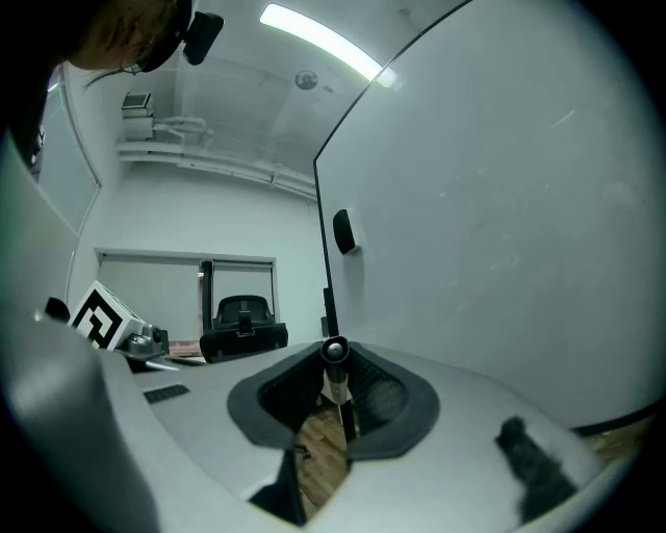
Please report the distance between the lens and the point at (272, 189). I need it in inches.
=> 82.8 inches
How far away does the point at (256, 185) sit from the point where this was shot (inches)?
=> 77.5 inches
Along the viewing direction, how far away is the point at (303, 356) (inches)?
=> 3.3 inches
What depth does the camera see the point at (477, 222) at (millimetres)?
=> 169 millimetres
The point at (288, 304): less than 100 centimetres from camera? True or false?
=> False
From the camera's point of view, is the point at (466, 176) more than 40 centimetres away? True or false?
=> False
